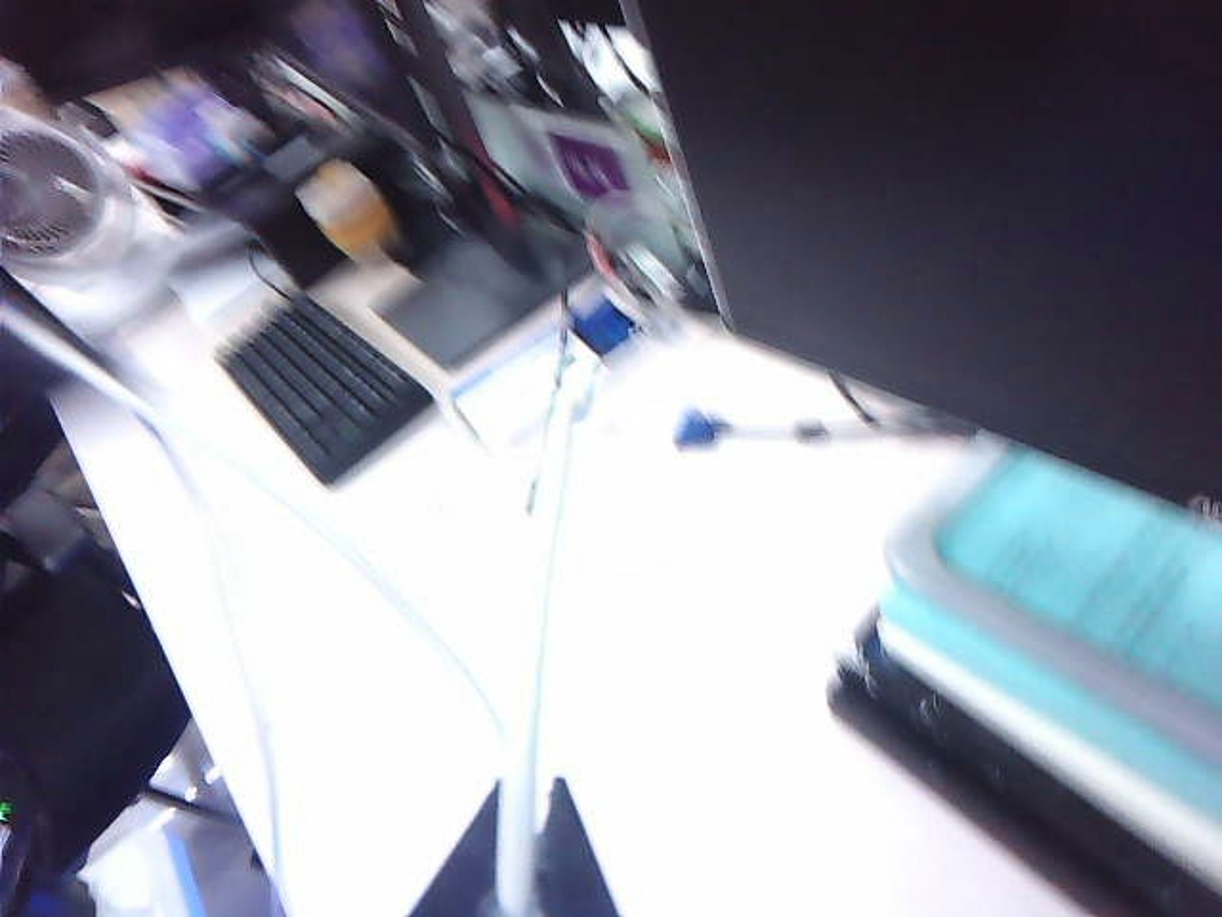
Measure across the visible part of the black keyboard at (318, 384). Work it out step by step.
True span: about 13.6 cm
Edges: (272, 424), (367, 344)
Span in the image = sqrt((367 - 272)^2 + (424 - 344)^2) = 124 px
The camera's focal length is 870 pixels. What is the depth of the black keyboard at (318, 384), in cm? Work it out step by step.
Distance from the camera = focal length * true span / span in the image = 870 * 13.6 / 124 = 95.4 cm
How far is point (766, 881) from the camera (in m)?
0.480
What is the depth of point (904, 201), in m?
0.348
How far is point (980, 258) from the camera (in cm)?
33.8
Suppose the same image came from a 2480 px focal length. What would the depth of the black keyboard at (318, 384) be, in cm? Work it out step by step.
Distance from the camera = focal length * true span / span in the image = 2480 * 13.6 / 124 = 272.0 cm
